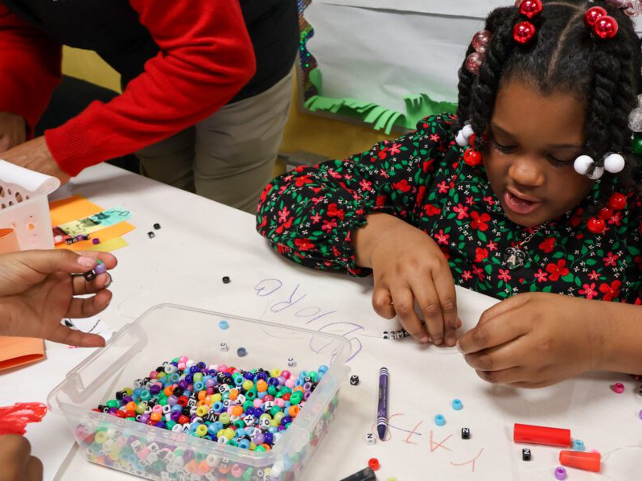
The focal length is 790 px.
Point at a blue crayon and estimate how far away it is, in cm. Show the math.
Pixel: (382, 403)
Edges: (380, 440), (383, 367)
Span in pixels = √((383 - 380)² + (440 - 367)²) = 73 px
Real span ≈ 6.1 cm
Depth = focal length × real span / span in pixels = 790 × 6.1 / 73 = 66.0 cm
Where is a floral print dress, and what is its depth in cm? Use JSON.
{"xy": [562, 250], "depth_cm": 80.2}
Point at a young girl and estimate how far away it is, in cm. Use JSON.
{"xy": [554, 215], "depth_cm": 76.2}
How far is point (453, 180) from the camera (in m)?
0.88
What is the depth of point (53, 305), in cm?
66.3
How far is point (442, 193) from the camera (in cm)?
88.0
